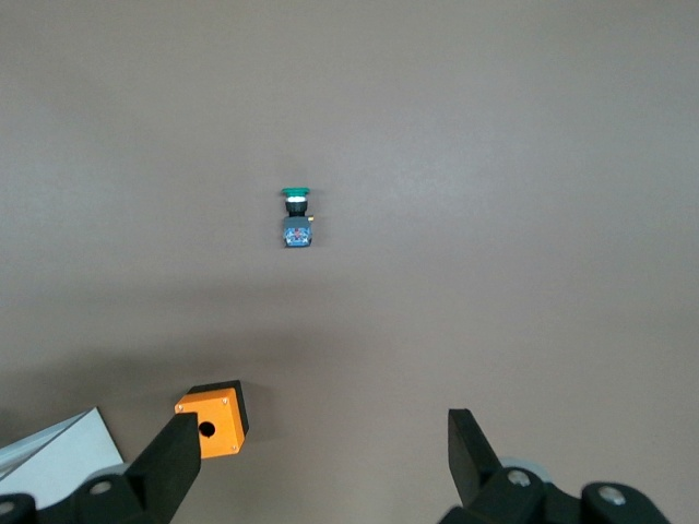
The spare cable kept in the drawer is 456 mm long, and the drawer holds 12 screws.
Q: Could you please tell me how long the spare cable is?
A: 456 mm
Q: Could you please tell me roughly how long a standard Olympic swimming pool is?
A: 50 metres
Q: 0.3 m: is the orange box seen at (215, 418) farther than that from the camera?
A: yes
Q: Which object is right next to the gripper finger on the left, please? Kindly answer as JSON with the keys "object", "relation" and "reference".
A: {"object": "orange and black block", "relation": "next to", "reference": "left gripper finger"}
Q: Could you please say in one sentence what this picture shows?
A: A plain grey surface holds a small green-capped part with a blue body and an orange and black block, with two dark gripper fingers at the bottom edge.
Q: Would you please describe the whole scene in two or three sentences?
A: The view is mostly a bare, smooth grey surface with soft shadows. A small part with a green cap and blue body lies near the middle, and an orange and black block with a dark round hole sits lower left beside a black gripper finger. Another black finger is at the lower right, and part of a pale, flat-sided object shows in the lower left corner.
